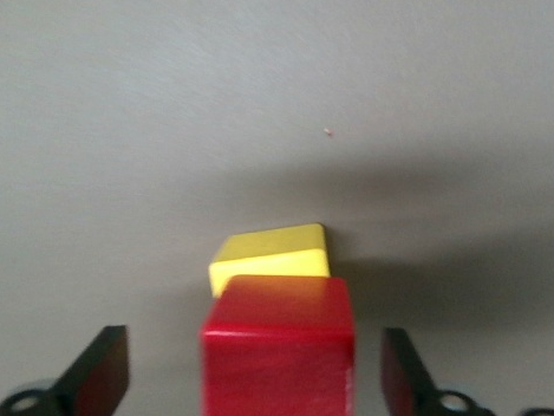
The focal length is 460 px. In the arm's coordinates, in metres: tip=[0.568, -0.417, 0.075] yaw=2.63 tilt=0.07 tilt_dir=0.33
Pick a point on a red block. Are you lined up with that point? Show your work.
Red block: at (279, 357)
Going straight down, the gripper lands at: (256, 340)
Gap right in the image: about 0.009 m
Gap up in the image: about 0.004 m
Image right, in the arm's axes = (cos(yaw), sin(yaw)) = (cos(2.63), sin(2.63)) = (-0.872, 0.490)
Image up, in the arm's axes = (-sin(yaw), cos(yaw)) = (-0.490, -0.872)
Move = gap right * image right + gap up * image up = 0.009 * (-0.872, 0.490) + 0.004 * (-0.490, -0.872) = (-0.010, 0.001) m
Target = tip + move = (0.568, -0.417) + (-0.010, 0.001) = (0.558, -0.416) m
Length of the move = sqrt((-0.010)^2 + 0.001^2) = 0.010 m
Lined up (within 0.02 m)? 0.010 < 0.02, so yes
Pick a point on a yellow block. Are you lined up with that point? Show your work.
Yellow block: at (272, 254)
Going straight down, the gripper lands at: (256, 340)
Gap right in the image: about 0.003 m
Gap up in the image: about 0.018 m
Image right, in the arm's axes = (cos(yaw), sin(yaw)) = (cos(2.63), sin(2.63)) = (-0.872, 0.490)
Image up, in the arm's axes = (-sin(yaw), cos(yaw)) = (-0.490, -0.872)
Move = gap right * image right + gap up * image up = 0.003 * (-0.872, 0.490) + 0.018 * (-0.490, -0.872) = (-0.011, -0.014) m
Target = tip + move = (0.568, -0.417) + (-0.011, -0.014) = (0.557, -0.431) m
Length of the move = sqrt((-0.011)^2 + (-0.014)^2) = 0.018 m
Lined up (within 0.02 m)? 0.018 < 0.02, so yes
